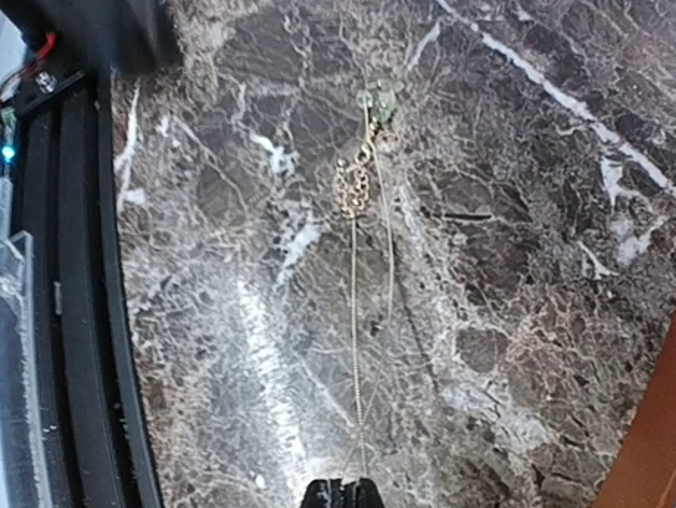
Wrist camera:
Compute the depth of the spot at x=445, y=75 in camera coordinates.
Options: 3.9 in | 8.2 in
8.2 in
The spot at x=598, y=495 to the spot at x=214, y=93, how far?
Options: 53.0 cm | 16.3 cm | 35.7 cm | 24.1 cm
24.1 cm
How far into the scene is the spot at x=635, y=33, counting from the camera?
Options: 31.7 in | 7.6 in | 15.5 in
7.6 in
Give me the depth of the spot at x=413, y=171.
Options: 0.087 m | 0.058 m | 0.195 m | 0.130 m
0.195 m
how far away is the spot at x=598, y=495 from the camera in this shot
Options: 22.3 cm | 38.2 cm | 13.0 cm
13.0 cm
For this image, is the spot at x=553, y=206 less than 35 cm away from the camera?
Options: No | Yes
Yes
